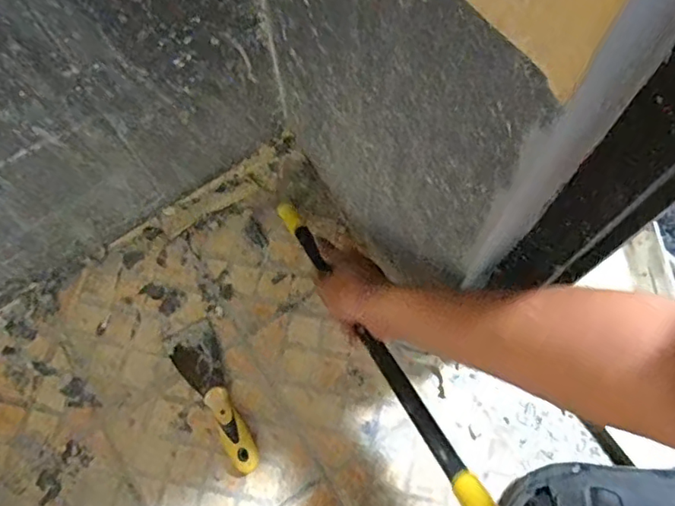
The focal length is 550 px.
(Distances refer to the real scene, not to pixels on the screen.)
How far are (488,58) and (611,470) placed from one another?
1.649ft

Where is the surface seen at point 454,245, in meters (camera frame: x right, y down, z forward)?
(0.100, -0.006, 0.473)

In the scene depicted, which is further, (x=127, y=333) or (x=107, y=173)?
(x=127, y=333)

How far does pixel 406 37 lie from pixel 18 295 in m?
0.630

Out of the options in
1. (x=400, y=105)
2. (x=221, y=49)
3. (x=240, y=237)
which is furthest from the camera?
(x=240, y=237)

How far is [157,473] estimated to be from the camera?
2.162ft

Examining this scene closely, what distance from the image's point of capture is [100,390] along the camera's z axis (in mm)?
696

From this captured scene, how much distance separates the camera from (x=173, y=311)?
726 millimetres

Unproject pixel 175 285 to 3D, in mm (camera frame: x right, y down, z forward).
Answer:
(-215, 43, 739)

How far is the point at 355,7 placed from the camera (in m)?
0.394

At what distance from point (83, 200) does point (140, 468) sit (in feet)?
1.070

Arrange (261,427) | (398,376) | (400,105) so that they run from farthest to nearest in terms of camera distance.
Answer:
(261,427), (398,376), (400,105)

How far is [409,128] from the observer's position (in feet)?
1.387

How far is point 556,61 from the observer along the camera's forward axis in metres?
0.243

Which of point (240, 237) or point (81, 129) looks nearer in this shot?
point (81, 129)

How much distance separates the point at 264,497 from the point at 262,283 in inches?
10.29

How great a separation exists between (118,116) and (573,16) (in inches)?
19.35

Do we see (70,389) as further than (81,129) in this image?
Yes

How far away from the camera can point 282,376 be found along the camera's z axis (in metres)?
0.698

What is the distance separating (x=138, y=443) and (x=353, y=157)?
427 millimetres

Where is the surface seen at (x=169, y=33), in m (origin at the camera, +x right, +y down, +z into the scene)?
(-0.164, -0.213, 0.538)

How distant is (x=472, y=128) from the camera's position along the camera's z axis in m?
0.340

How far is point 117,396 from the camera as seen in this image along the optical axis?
2.270ft
